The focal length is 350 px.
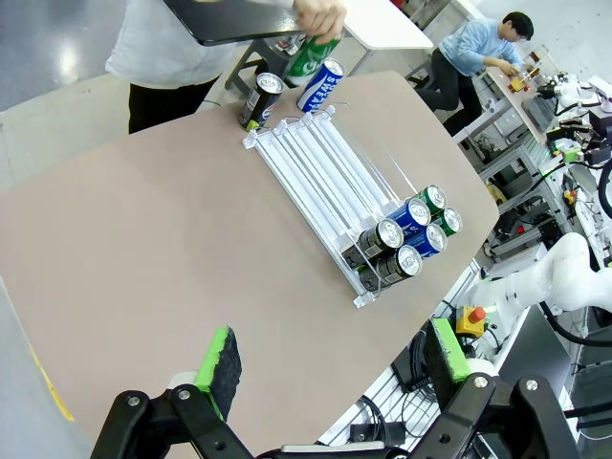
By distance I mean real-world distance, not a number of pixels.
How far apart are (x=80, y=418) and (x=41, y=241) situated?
0.851 feet

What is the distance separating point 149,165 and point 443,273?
659 millimetres

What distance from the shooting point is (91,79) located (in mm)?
1490

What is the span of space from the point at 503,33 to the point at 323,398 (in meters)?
2.446

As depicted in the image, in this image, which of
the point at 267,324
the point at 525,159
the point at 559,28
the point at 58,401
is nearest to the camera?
the point at 58,401

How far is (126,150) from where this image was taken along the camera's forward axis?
52.2 cm

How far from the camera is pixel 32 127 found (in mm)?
1249

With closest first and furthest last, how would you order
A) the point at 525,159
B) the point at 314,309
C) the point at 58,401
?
the point at 58,401, the point at 314,309, the point at 525,159

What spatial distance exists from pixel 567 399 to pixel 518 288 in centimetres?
71.5

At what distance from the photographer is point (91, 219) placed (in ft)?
1.498

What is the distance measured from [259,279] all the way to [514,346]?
897 millimetres

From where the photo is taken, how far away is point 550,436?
0.224 ft

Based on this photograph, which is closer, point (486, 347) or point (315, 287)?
point (315, 287)

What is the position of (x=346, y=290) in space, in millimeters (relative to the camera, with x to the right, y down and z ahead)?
(75, 103, 622)

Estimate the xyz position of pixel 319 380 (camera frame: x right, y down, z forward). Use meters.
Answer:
(0.024, 0.238, 0.530)

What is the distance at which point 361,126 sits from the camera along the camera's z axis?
2.711 ft

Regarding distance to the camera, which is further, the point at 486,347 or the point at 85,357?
the point at 486,347

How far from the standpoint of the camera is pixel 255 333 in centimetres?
51.5

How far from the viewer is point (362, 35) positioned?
109.2 centimetres

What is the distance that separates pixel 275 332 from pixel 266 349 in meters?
0.032

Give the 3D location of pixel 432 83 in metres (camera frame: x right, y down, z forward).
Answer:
(0.938, -1.105, 2.272)

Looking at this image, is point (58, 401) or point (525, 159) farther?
point (525, 159)

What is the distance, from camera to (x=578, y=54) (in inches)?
95.52
